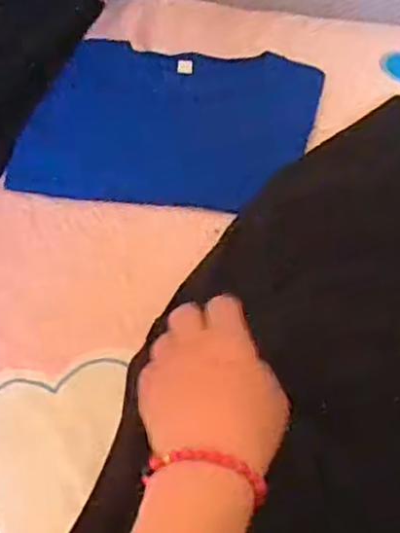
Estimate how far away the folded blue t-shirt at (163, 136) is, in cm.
70.5
